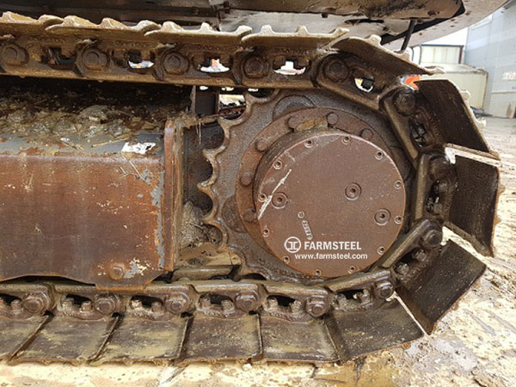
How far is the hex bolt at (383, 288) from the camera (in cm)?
105.2
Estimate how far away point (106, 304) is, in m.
1.039
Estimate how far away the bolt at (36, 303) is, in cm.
105.2
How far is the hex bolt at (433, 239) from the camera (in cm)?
102.3
